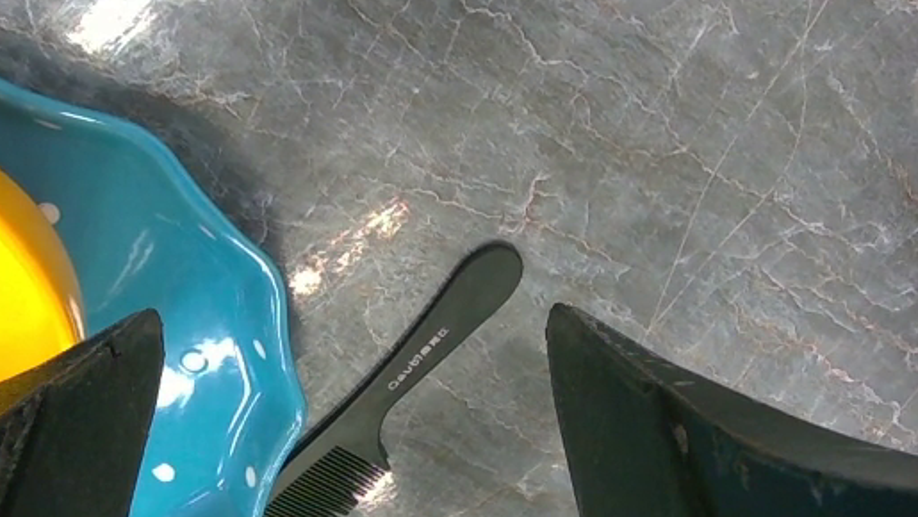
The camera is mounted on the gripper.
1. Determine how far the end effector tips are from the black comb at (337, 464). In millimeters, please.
127 millimeters
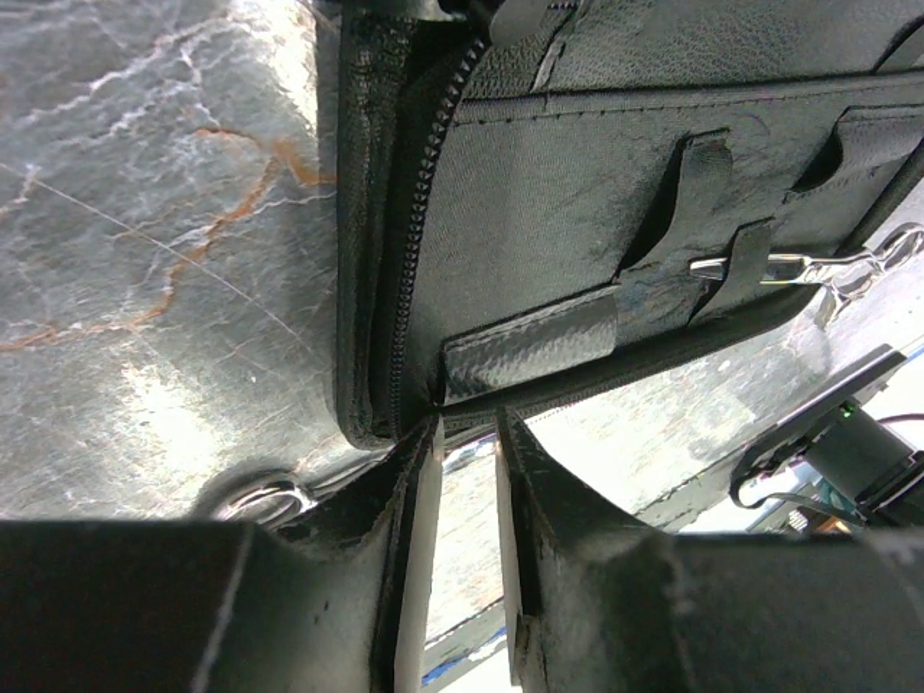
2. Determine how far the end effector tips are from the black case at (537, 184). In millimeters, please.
66 millimeters
